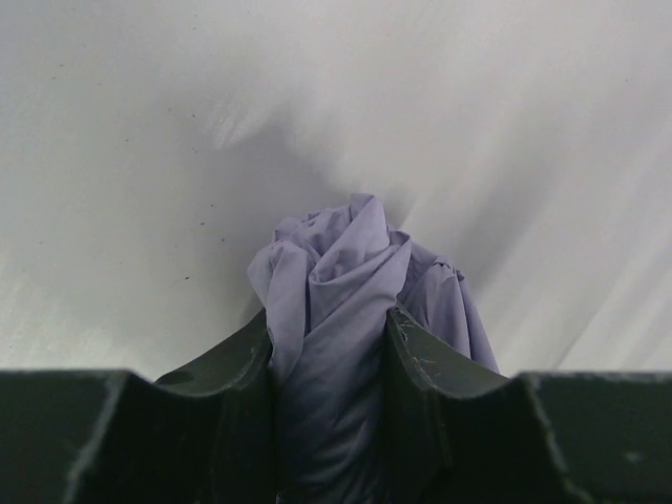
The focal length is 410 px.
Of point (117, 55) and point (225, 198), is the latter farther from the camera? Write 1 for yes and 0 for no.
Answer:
1
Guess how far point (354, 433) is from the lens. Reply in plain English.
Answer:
Along the camera's viewing axis, point (354, 433) is 10.5 cm out.
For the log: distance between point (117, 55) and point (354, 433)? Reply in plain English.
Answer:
The direct distance between point (117, 55) and point (354, 433) works out to 10.6 cm.
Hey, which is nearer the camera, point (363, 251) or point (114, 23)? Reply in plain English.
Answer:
In this photo, of point (363, 251) and point (114, 23), the one closer to the camera is point (114, 23).
